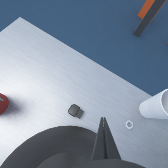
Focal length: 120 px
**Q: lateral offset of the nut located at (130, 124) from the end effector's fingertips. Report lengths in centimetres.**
Right: 8.0cm.

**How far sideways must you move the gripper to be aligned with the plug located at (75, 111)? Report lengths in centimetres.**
Left: 6.2cm.

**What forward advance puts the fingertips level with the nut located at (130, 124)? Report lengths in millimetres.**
146mm.

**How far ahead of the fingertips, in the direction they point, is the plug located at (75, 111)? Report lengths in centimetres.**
13.4cm.

